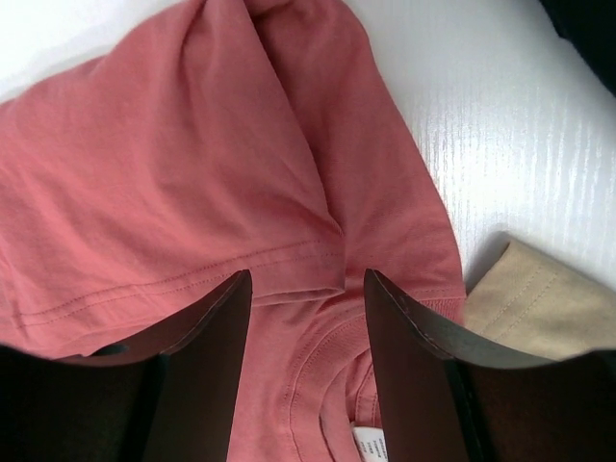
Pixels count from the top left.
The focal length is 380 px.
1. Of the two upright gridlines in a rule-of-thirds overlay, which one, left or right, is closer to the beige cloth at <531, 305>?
right
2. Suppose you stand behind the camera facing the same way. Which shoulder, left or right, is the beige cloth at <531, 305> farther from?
left
